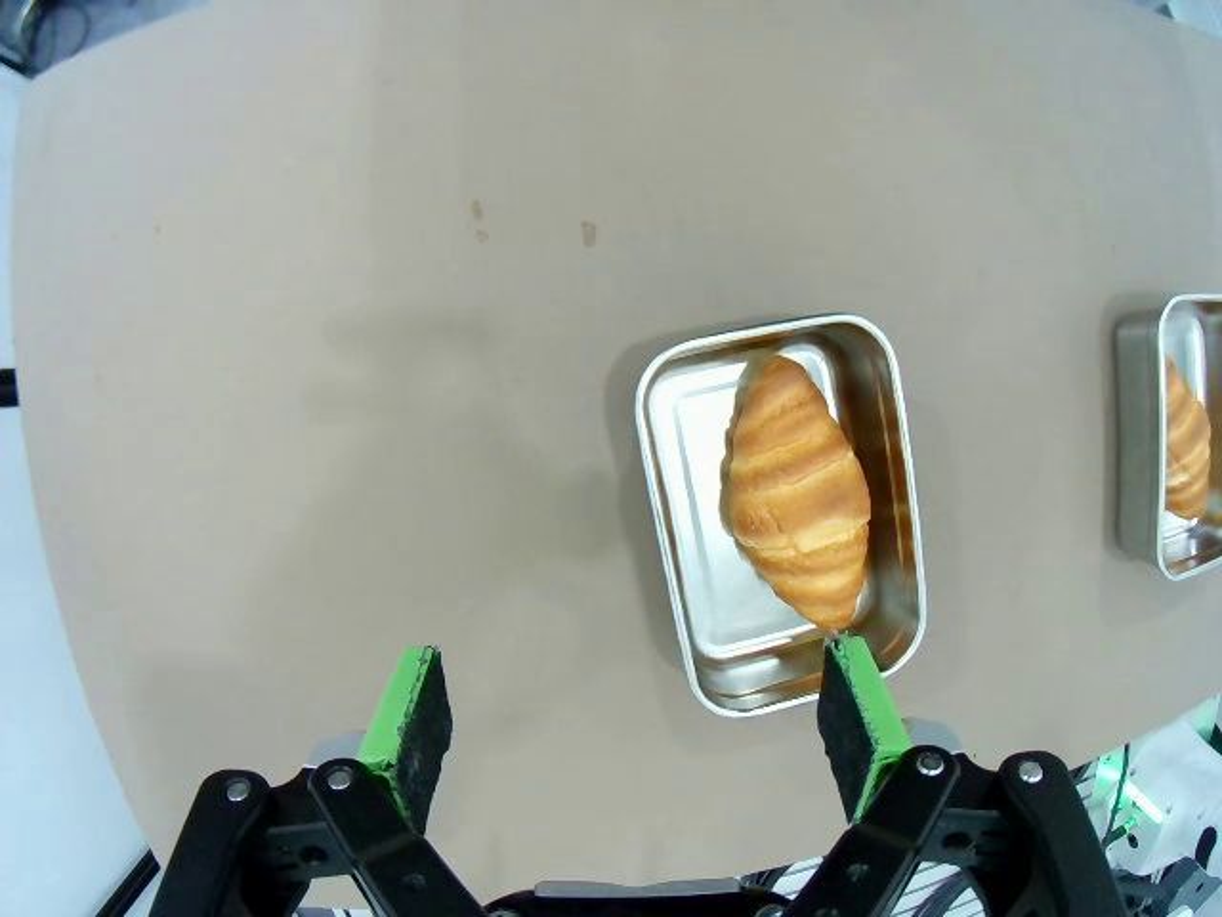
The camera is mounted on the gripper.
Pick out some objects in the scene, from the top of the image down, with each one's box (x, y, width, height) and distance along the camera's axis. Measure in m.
silver metal tray: [1115, 294, 107, 287], 0.371 m
silver metal tray: [636, 315, 290, 401], 0.377 m
golden brown croissant: [727, 355, 144, 275], 0.320 m
golden brown croissant: [1165, 359, 46, 161], 0.335 m

